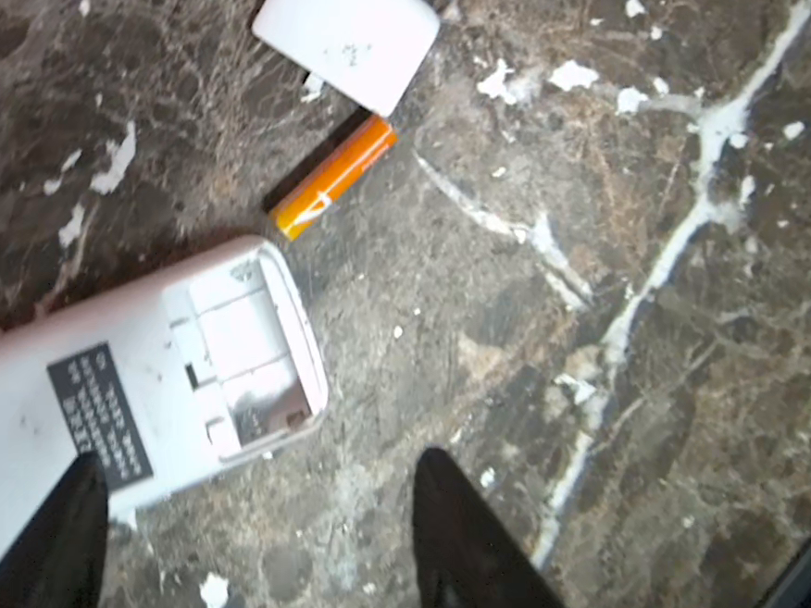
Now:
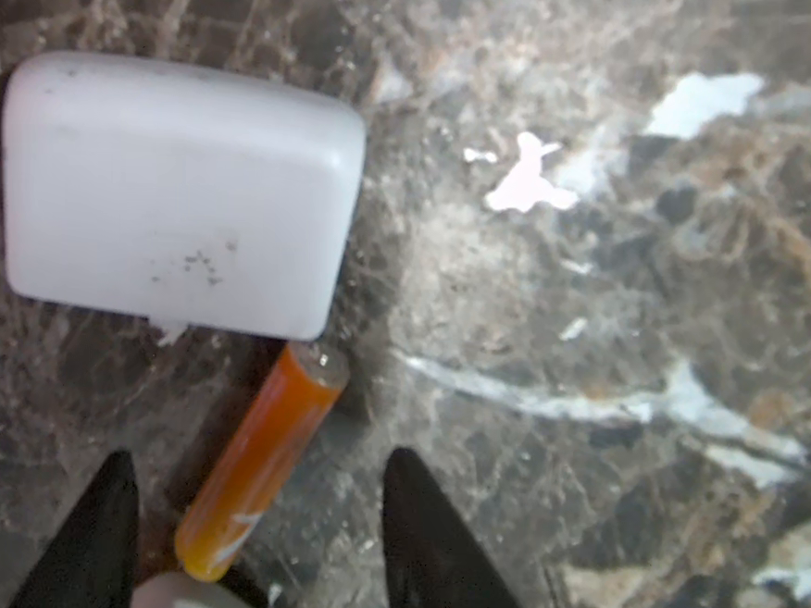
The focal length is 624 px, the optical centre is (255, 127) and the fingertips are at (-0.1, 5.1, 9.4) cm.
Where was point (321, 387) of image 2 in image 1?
[389, 133]
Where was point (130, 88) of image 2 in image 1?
out of view
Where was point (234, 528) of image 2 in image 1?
[316, 202]
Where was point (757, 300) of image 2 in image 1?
[582, 188]
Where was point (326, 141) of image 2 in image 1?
[427, 15]
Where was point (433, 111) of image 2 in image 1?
[466, 32]
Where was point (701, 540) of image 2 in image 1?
[534, 339]
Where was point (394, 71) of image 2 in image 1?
[456, 7]
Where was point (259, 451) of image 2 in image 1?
[346, 159]
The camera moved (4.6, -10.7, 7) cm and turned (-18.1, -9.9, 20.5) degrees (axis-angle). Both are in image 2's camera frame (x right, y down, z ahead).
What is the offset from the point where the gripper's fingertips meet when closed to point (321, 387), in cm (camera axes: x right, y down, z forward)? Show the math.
In image 1: (389, 133)
Lens distortion: small
With the camera's turn undone = (389, 133) rotated by (18.1, 9.9, -20.5) degrees = (473, -147)
Parallax in y = -147 - 387 = -534 px
Pixels from centre = -147 - 127 = -274 px
Depth = (focal length * move down - pixels from centre * move ahead) / parallax = (624 * (-10.7) - (-274) * 7) / (-534) = (-6676.8 - (-1918)) / (-534) = -4758.8 / (-534) = 8.9 cm
Right of the camera: about 1.0 cm
Down from the camera: about 3.5 cm
From the fingertips = (right, down, depth) - fingertips = (1.0, 3.5, 8.9) - (-0.1, 5.1, 9.4) = (1.1, -1.6, -0.5) cm
Between the fingers? maybe
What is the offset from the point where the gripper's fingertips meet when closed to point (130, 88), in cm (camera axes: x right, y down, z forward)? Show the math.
In image 1: out of view, so can't triangulate
Depth: about 8.2 cm
Right of the camera = (x - centre x) * depth / focal length = (130 - 255) * 8.2 / 624 = -1.6 cm
Down from the camera = (y - centre y) * depth / focal length = (88 - 127) * 8.2 / 624 = -0.5 cm
From the fingertips = (right, down, depth) - fingertips = (-1.6, -0.5, 8.2) - (-0.1, 5.1, 9.4) = (-1.5, -5.6, -1.2) cm
Between the fingers? no
